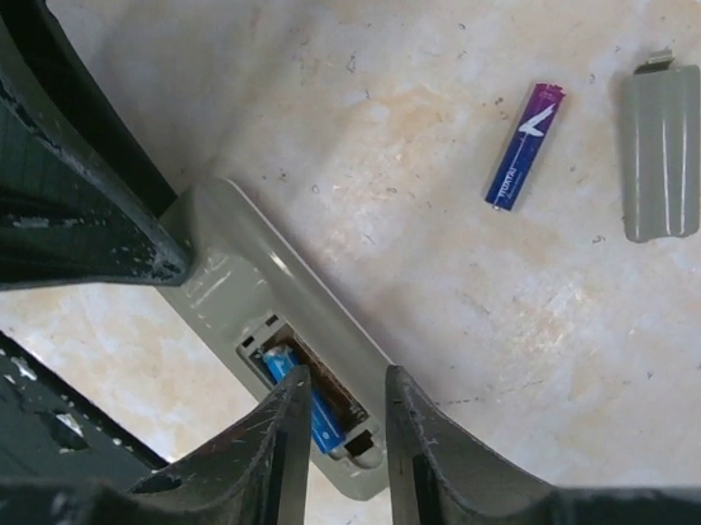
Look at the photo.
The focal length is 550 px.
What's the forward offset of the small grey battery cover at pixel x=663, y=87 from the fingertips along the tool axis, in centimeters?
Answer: 8.6 cm
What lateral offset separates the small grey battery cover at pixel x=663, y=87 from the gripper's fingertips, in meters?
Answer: 0.102 m right
